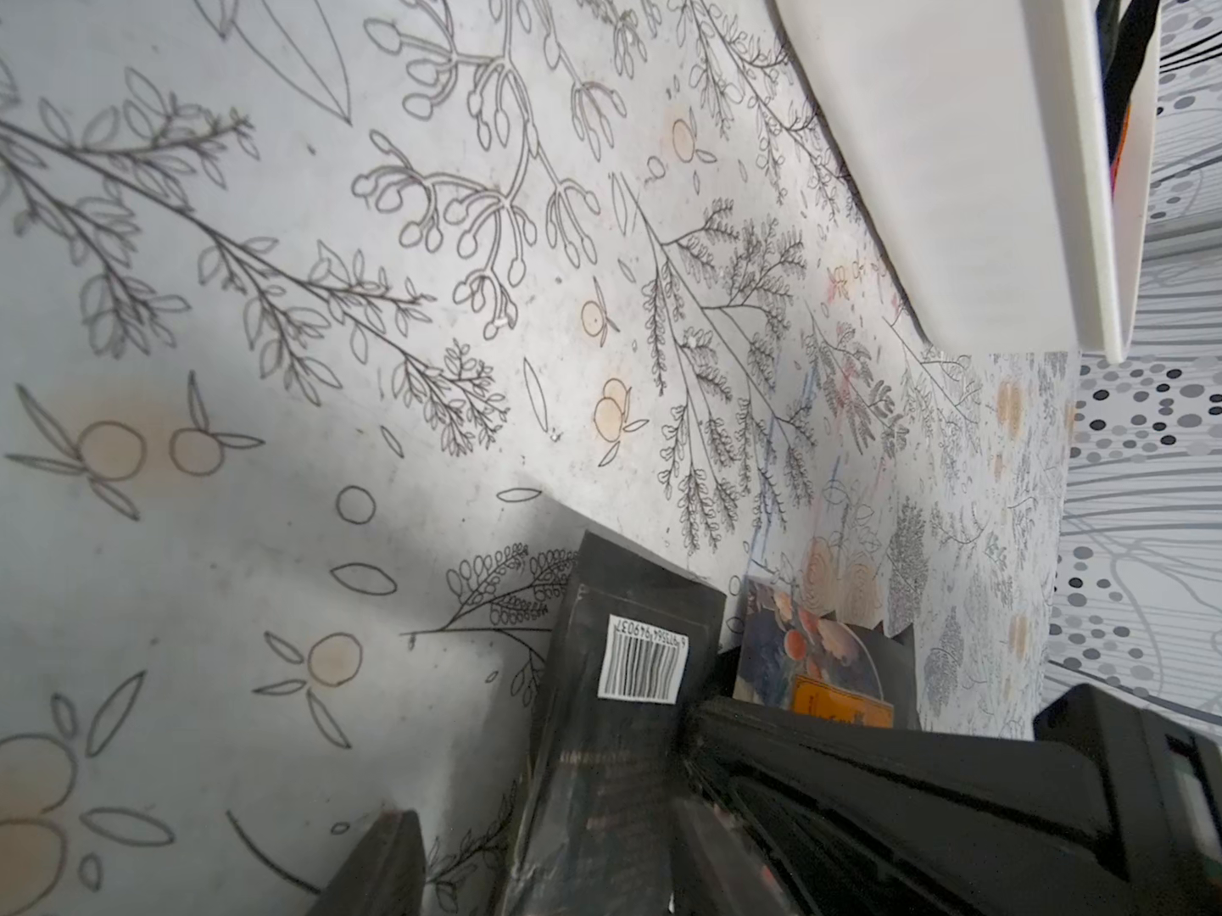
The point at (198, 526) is 0.0 inches above the table.
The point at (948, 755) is 2.2 inches above the table.
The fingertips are 0.7 inches off the table.
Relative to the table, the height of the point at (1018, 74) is 2.1 inches.
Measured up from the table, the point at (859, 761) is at 1.6 inches.
